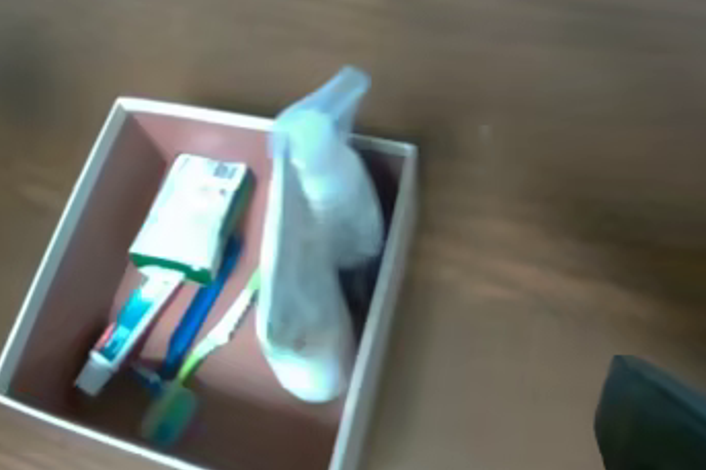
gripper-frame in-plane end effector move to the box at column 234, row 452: left: 20 mm, down: 247 mm
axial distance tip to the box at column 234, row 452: 214 mm
